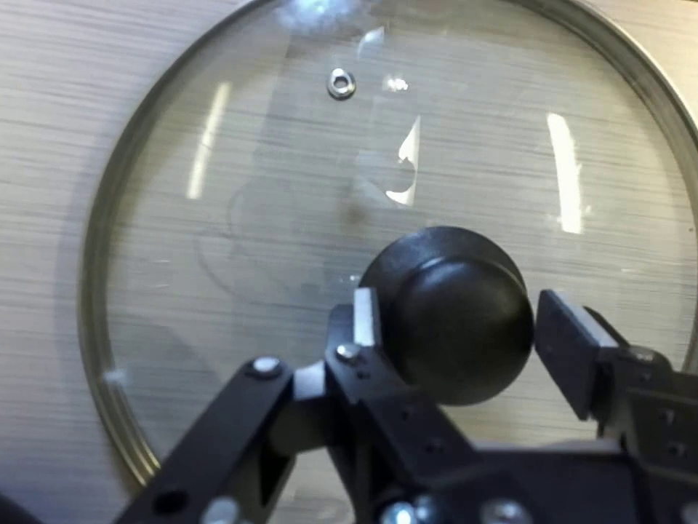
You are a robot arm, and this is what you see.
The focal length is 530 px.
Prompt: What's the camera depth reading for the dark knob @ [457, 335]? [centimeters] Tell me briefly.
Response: 16.1 centimetres.

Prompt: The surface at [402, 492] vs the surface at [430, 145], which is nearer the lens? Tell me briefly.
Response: The nearer one is the surface at [402, 492].

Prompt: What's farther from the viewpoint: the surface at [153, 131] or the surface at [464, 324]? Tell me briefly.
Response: The surface at [153, 131], I'd say.

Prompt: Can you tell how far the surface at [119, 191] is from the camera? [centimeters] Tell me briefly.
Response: Somewhere near 19.4 centimetres.

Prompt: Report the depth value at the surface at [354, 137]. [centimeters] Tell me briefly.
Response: 19.8 centimetres.

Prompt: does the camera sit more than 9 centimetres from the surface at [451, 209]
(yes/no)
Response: yes

